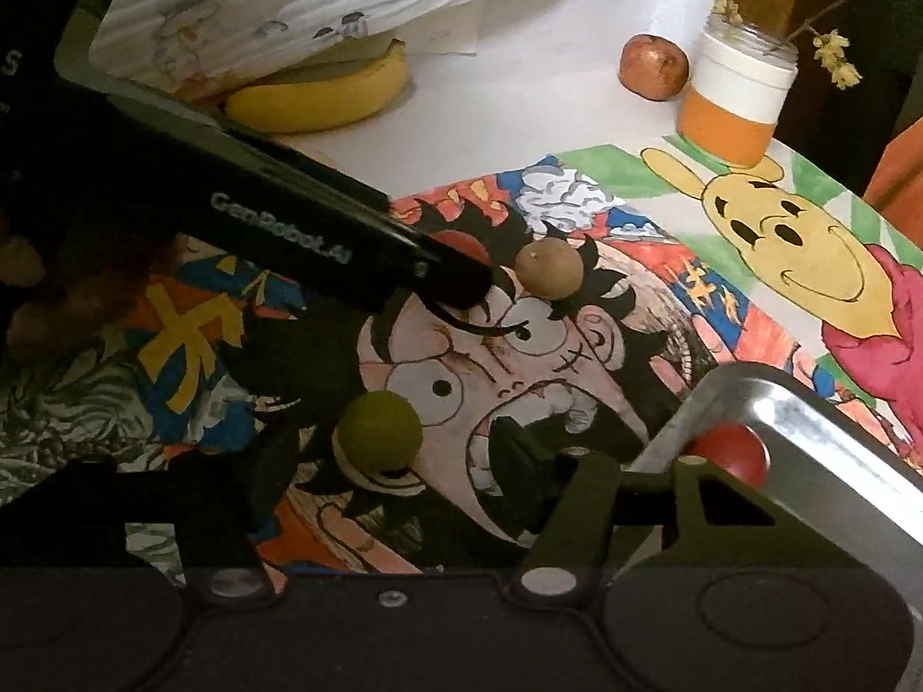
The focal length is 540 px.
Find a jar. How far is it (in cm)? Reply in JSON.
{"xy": [746, 69], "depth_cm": 29.5}
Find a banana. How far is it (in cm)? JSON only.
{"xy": [281, 105], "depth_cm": 31.0}
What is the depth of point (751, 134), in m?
0.32
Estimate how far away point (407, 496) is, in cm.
16.3
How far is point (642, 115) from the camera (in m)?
0.40
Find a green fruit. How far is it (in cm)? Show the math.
Location: (380, 431)
Edge pixels: (338, 437), (421, 425)
Span in pixels = √((421 - 338)² + (437 - 425)²) = 84 px
True span ≈ 2.7 cm
Depth = focal length · true span / span in pixels = 540 · 2.7 / 84 = 17.4 cm
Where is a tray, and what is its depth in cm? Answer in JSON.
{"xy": [829, 473], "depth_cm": 15.7}
